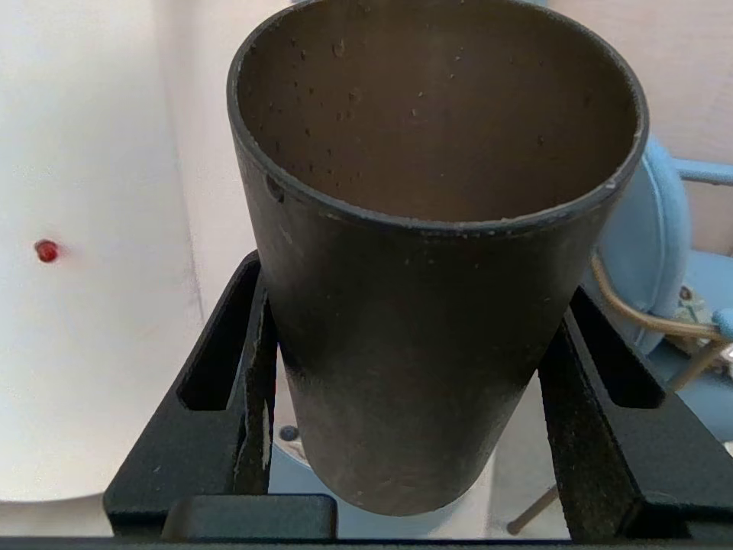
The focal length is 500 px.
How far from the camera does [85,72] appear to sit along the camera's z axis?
146mm

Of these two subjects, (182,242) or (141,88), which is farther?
(182,242)

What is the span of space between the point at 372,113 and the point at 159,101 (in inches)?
3.05

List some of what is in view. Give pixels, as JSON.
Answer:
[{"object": "cup", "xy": [431, 321]}]

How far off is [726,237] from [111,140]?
1408mm

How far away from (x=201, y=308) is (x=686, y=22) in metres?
1.162

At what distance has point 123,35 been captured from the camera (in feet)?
0.483

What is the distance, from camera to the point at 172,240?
0.629ft

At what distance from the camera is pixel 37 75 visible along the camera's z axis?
0.461 feet

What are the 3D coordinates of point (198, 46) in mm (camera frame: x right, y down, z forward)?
(-57, -78, 169)

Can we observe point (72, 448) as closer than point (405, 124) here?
No

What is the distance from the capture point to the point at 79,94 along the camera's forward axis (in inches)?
5.84

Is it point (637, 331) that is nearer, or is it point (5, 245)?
point (5, 245)

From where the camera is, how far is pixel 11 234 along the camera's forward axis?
16.5 centimetres

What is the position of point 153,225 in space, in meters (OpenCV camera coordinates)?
(-0.079, -0.018, 0.183)

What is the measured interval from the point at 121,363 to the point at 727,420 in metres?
0.889

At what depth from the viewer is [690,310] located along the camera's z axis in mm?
680

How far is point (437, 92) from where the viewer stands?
0.434ft
